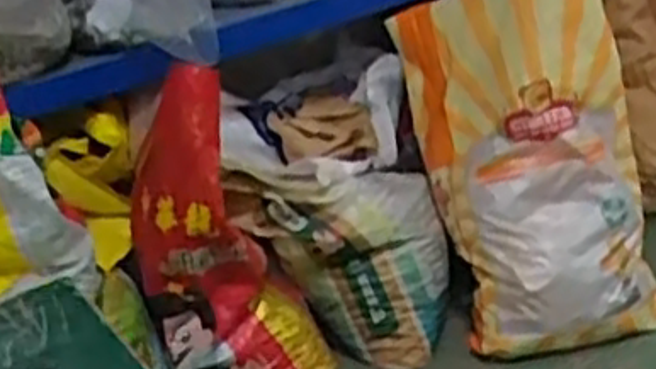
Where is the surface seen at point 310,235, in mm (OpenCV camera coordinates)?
(-31, 88, 1895)

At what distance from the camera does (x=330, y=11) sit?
2045mm

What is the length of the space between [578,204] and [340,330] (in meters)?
0.456

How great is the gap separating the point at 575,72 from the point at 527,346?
46.5 cm

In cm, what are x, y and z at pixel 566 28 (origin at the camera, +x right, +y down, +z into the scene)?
(39.5, -25.9, 182.8)

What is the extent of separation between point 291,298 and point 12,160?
0.620m

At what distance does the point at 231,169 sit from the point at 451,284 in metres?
0.453

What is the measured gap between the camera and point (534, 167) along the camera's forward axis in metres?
1.831

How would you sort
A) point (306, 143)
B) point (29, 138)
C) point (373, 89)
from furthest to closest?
point (373, 89) → point (306, 143) → point (29, 138)

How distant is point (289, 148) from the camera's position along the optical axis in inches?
80.73

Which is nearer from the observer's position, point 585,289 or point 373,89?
point 585,289

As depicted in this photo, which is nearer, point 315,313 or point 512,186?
point 512,186

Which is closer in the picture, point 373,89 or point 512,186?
point 512,186

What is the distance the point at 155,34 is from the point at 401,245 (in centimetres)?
56.1

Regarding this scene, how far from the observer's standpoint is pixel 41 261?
1.610m

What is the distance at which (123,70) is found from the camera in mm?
1884

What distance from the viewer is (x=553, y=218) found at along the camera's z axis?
1811mm

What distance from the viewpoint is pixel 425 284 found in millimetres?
1936

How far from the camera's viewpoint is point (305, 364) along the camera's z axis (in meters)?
1.907

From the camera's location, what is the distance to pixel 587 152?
1.842 metres

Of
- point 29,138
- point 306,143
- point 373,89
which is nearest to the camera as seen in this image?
point 29,138

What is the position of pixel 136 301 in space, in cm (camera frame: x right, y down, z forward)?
(-30.9, 19.0, 177.6)

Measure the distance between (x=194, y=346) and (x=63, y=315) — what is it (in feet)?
3.616
